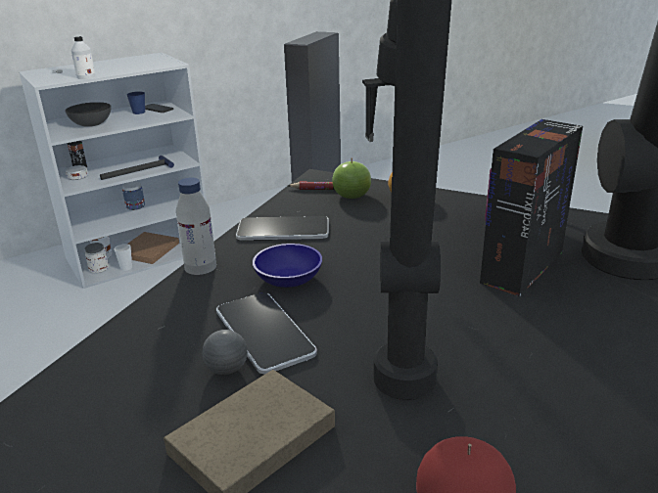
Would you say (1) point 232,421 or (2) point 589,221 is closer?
(1) point 232,421

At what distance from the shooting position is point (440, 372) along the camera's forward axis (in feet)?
2.44

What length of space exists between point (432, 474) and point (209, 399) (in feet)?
0.94

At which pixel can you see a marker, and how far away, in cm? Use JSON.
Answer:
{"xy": [312, 186], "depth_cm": 122.3}

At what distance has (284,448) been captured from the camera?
2.023 ft

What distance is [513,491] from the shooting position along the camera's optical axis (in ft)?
1.73

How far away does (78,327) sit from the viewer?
2459 mm

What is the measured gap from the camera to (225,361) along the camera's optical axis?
720 millimetres

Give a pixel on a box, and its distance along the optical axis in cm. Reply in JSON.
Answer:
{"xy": [249, 434], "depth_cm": 63.0}

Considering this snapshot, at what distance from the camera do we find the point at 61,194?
2506 millimetres

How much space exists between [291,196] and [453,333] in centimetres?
50.5

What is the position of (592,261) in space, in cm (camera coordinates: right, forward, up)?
(39.1, 94.2, -2.2)

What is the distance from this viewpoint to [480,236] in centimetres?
104.4

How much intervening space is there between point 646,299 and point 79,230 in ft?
7.77

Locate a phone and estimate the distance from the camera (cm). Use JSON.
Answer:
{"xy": [283, 228], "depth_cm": 107.0}

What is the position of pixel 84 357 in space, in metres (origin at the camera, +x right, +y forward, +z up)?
(-0.301, 0.786, -0.137)

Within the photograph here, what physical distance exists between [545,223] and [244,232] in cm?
47.6

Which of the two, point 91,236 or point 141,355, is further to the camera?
point 91,236

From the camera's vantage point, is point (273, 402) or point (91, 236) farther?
point (91, 236)

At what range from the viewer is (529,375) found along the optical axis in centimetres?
73.5
